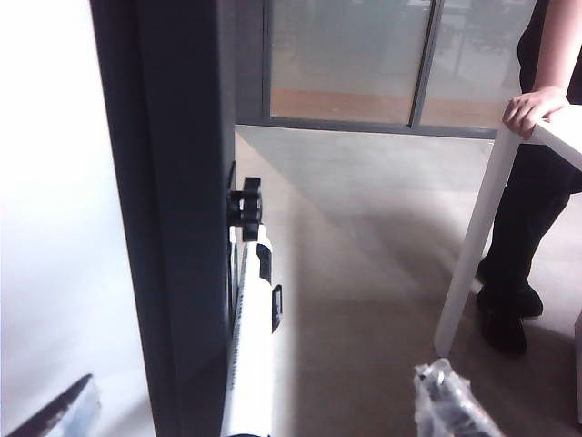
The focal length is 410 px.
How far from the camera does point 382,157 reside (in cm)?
253.9

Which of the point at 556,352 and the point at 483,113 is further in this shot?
the point at 483,113

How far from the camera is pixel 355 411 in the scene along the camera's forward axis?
1.108 m

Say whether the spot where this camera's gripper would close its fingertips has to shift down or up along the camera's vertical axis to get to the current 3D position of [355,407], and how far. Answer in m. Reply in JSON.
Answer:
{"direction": "down", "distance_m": 0.474}

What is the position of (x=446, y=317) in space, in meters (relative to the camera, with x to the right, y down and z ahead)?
(0.444, 0.297, 1.230)

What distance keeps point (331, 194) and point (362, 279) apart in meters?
0.650

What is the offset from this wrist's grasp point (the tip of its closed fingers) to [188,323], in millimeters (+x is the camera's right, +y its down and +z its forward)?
(-32, 3, 61)

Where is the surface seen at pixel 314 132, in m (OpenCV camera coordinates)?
(0.124, -0.582, 2.844)

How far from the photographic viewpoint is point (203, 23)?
0.105 meters

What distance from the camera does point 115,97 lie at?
12.4cm

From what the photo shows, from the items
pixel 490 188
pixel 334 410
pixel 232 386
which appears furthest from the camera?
pixel 334 410

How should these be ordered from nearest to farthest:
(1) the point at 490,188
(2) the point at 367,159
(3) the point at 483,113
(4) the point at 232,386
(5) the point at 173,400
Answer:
(4) the point at 232,386 < (5) the point at 173,400 < (1) the point at 490,188 < (2) the point at 367,159 < (3) the point at 483,113

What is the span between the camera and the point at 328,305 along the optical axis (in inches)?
55.81

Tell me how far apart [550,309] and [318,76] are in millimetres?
1890

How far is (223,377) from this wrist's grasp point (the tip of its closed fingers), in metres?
0.084

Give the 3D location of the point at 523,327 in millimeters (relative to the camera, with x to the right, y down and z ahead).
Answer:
(770, 373, 1410)

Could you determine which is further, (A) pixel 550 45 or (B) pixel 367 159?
(B) pixel 367 159

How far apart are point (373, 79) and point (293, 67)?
529 millimetres

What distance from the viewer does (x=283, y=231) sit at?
1769mm

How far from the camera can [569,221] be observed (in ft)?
6.763

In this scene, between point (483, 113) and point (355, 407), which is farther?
point (483, 113)

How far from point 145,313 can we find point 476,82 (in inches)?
118.93

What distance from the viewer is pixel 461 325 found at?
1396 millimetres

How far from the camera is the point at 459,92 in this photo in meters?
2.783

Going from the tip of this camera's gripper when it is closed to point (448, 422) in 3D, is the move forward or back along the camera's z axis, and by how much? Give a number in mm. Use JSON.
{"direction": "back", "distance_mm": 18}

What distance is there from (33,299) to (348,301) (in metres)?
1.332

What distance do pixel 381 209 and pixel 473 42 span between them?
1.435 m
